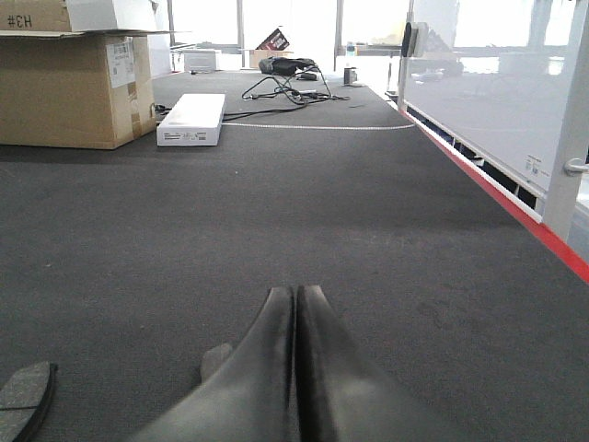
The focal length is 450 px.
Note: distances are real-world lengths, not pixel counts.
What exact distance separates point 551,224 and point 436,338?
37.2 cm

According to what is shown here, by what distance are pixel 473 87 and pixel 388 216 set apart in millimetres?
535

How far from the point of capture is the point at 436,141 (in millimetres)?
1175

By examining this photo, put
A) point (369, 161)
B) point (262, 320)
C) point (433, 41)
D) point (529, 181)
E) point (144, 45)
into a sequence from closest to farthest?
point (262, 320) < point (529, 181) < point (369, 161) < point (144, 45) < point (433, 41)

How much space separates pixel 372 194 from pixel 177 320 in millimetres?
449

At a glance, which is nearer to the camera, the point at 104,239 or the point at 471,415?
the point at 471,415

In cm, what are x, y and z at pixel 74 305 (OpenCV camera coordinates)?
(-21.9, 9.9, 45.7)

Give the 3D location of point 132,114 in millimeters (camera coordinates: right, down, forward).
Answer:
(-391, -222, 1106)

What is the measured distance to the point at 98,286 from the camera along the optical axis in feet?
1.610

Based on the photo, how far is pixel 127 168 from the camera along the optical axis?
90.1 centimetres

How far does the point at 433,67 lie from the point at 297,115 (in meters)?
0.450

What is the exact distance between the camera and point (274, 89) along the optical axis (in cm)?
218.9

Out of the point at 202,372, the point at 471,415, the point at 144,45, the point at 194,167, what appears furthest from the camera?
the point at 144,45

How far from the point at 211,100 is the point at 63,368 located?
46.19 inches

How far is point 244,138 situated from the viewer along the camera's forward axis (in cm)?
118.5

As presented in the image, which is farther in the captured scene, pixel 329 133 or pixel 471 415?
pixel 329 133

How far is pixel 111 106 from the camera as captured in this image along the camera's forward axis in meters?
1.004

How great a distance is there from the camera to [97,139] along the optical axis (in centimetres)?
102.8

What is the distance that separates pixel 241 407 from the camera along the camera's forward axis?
7.1 cm

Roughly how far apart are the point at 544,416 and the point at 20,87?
1100 mm

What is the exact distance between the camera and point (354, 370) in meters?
0.083

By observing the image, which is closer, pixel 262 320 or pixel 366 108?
pixel 262 320

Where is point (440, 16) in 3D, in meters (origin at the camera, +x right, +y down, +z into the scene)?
(0.438, -0.568, 1.364)
